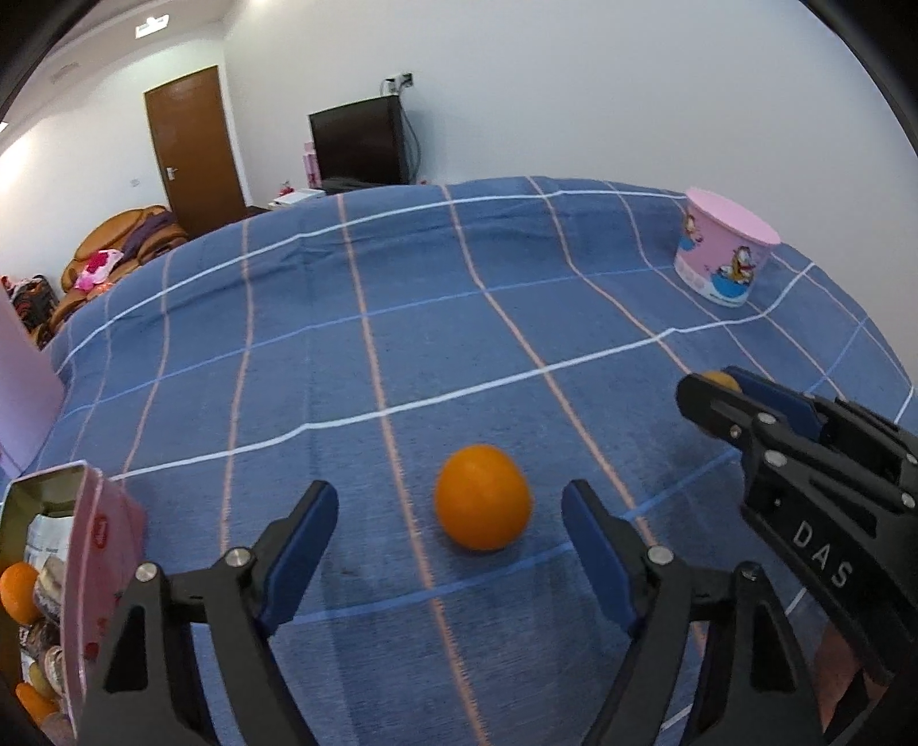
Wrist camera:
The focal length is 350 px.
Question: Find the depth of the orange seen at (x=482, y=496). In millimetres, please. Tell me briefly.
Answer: Relative to the camera, the orange seen at (x=482, y=496) sits at a depth of 113 mm.

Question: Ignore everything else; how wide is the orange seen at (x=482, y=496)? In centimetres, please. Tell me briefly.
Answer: The orange seen at (x=482, y=496) measures 3.4 cm across.

